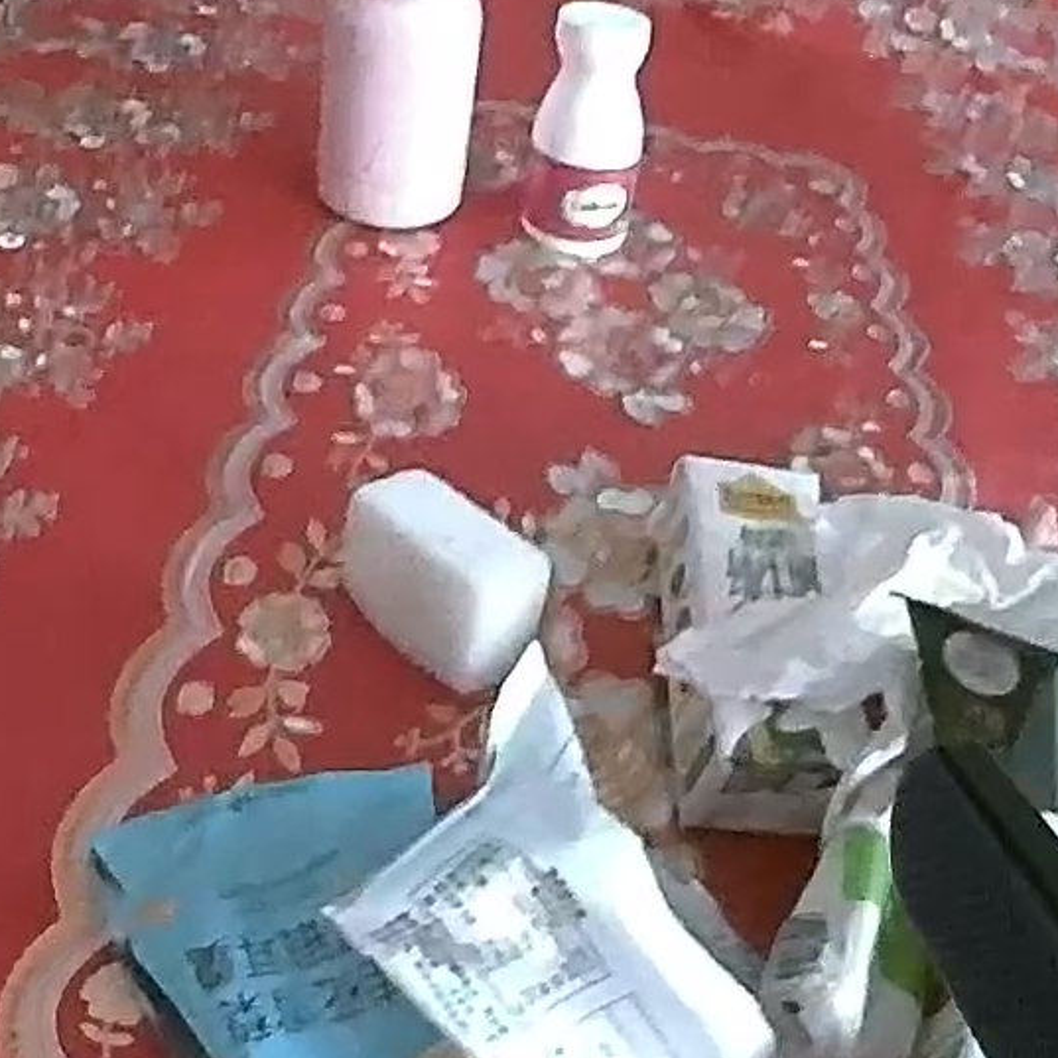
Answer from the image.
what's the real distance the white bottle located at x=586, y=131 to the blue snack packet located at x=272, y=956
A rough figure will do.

~366 mm

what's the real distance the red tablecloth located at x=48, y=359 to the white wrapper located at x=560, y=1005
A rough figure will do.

~317 mm

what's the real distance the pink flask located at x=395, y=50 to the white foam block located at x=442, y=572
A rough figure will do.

~253 mm

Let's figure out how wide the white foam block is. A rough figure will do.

~64 mm

